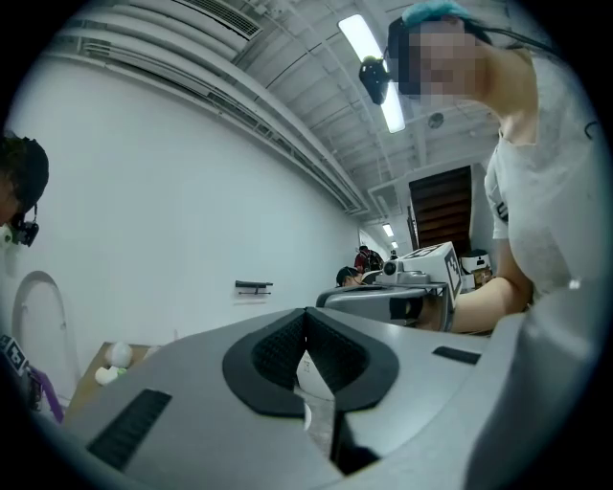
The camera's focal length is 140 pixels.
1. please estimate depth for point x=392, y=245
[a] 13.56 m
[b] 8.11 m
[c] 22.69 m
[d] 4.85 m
[d] 4.85 m
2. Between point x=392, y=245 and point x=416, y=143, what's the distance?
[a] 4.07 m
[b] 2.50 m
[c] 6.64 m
[a] 4.07 m
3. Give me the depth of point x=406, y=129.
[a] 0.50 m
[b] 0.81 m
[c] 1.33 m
[c] 1.33 m
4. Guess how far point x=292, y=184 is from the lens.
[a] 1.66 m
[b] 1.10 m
[a] 1.66 m
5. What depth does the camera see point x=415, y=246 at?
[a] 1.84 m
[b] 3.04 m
[b] 3.04 m
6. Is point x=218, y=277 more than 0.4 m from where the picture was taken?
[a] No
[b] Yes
[b] Yes
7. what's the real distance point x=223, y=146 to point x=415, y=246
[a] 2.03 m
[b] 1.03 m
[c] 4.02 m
[c] 4.02 m
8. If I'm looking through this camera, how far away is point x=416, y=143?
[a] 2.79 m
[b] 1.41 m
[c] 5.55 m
[b] 1.41 m
